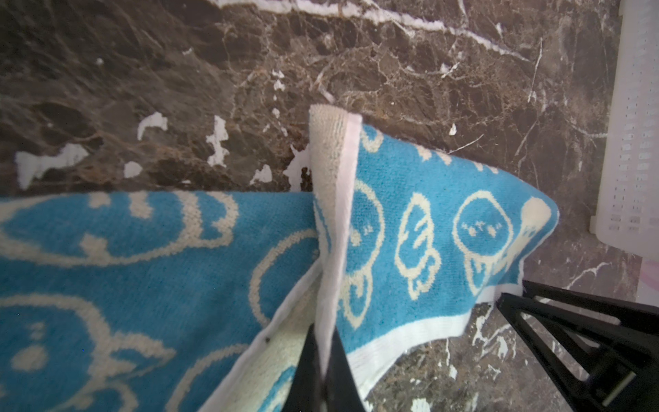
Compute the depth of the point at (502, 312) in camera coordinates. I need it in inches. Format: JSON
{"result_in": 7.7}
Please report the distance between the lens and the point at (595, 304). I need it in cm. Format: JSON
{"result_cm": 17.7}
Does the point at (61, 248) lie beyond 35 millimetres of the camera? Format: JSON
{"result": true}
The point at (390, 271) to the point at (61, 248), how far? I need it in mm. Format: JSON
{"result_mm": 140}
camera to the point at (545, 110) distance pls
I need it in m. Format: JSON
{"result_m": 0.219}
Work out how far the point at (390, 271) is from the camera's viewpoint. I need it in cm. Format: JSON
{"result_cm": 13.3}
